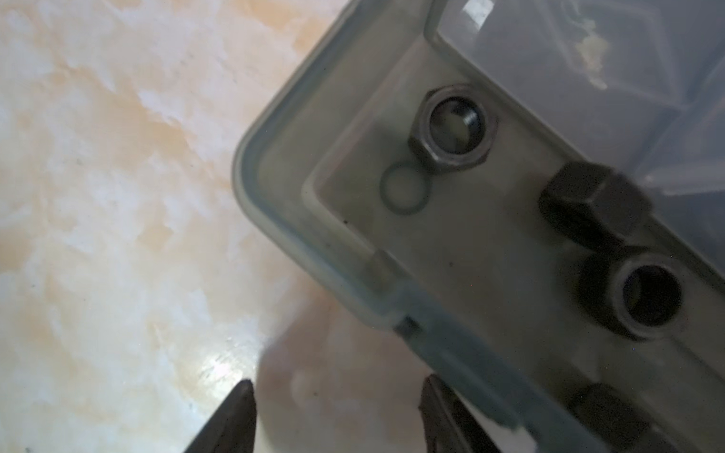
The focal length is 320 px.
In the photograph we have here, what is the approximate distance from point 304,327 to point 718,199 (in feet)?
0.344

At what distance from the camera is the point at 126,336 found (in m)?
0.098

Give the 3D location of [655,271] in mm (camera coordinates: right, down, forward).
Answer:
(75, 11, 88)

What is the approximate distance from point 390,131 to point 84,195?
0.329ft

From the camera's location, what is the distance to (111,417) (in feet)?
0.321

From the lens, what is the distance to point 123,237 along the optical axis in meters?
0.098

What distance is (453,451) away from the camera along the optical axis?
7.5cm

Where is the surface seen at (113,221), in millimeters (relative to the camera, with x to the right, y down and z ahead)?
(-81, -2, 98)

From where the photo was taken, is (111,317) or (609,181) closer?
(609,181)

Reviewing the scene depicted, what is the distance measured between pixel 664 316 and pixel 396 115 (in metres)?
0.085

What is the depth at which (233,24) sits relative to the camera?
0.099m

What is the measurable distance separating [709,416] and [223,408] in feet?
0.437

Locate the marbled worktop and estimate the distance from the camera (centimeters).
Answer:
(66, 187), 9.8 centimeters

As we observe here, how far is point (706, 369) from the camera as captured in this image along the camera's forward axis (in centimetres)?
9.8

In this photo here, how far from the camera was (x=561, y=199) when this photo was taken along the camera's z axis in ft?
0.270

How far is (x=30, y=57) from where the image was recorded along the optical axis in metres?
0.098

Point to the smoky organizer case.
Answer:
(259, 178)
